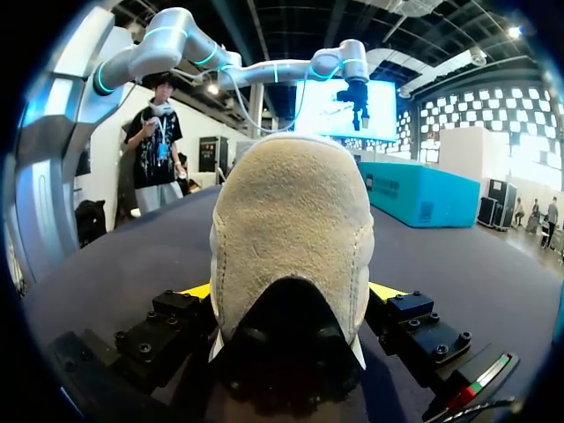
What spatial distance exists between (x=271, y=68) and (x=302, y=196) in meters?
0.768

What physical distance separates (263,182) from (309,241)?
0.026 m

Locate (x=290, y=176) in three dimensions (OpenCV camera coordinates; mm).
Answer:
(-1, -14, 63)

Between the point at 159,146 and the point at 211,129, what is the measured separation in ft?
14.773

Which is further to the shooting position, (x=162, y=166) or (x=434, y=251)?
(x=162, y=166)

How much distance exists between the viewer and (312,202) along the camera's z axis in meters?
0.064

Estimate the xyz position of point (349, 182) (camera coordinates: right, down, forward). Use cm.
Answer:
(2.0, -1.3, 6.6)

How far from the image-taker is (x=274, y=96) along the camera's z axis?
543.6 centimetres

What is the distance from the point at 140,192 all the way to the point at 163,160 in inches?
12.08

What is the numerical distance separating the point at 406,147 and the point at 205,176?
6276 mm

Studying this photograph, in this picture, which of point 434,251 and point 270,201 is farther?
point 434,251

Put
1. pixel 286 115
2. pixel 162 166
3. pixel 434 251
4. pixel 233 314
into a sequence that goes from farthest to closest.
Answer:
pixel 286 115 > pixel 162 166 > pixel 434 251 > pixel 233 314

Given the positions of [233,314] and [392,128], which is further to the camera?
[392,128]

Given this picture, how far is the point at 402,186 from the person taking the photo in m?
0.395

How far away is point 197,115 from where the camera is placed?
413.1cm

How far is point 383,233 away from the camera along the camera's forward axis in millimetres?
325

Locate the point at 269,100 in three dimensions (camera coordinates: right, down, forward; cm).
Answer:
(-87.1, -402.6, 551.9)

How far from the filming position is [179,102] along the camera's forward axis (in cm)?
342.2

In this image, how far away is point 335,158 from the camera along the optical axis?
65 millimetres

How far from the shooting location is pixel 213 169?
4375mm

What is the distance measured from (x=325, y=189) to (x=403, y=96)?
681.1 centimetres

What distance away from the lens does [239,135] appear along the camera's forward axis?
5.920 m

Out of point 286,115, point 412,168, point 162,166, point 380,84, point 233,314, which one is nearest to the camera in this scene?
point 233,314
